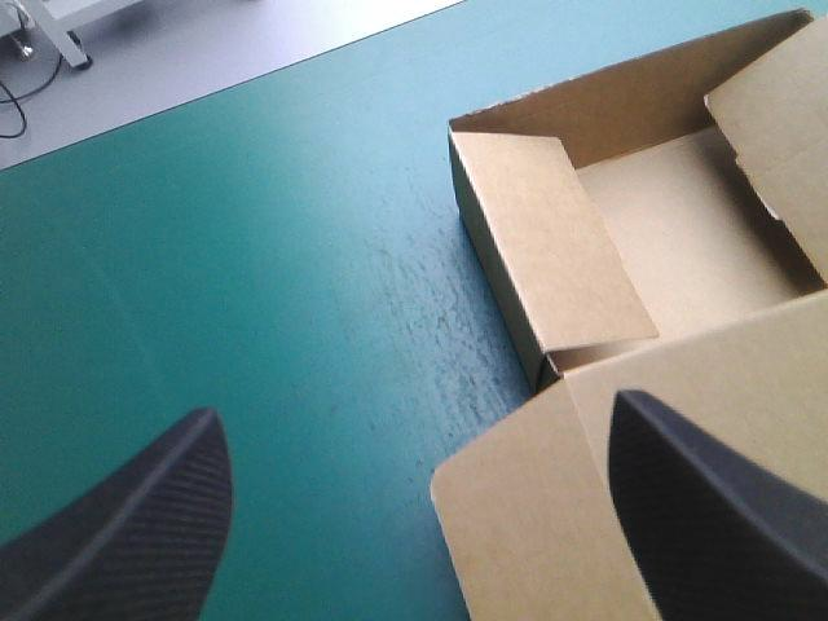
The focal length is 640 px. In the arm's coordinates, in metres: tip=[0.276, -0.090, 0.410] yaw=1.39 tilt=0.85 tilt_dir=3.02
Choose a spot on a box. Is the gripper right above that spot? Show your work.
Box: at (672, 246)
Where the gripper would land: (455, 570)
Error right in the image ≈ 0.184 m
Error up in the image ≈ 0.226 m
Image right, in the arm's axes = (cos(yaw), sin(yaw)) = (cos(1.39), sin(1.39)) = (0.180, 0.984)
Image up, in the arm's axes = (-sin(yaw), cos(yaw)) = (-0.984, 0.180)
Move = error right × image right + error up × image up = 0.184 × (0.180, 0.984) + 0.226 × (-0.984, 0.180) = (-0.189, 0.222) m
Goal = tip + move = (0.276, -0.090) + (-0.189, 0.222) = (0.087, 0.132) m
Length of the move = √((-0.189)² + 0.222²) = 0.292 m
Lined up (within 0.02 m)? 0.292 ≥ 0.02, so no
